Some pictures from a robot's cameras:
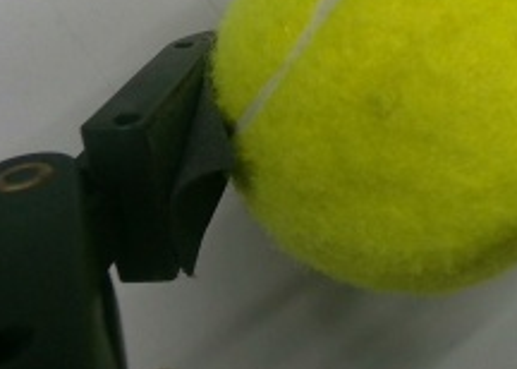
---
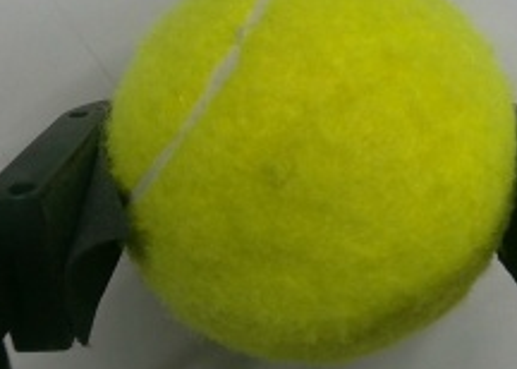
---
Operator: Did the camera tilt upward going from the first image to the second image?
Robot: yes
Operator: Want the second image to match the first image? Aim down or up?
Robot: down
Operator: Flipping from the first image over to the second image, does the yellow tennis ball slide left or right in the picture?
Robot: left
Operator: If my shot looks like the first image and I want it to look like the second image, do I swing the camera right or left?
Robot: right
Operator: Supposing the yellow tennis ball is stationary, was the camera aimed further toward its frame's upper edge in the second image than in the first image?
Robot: yes
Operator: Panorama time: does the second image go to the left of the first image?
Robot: no
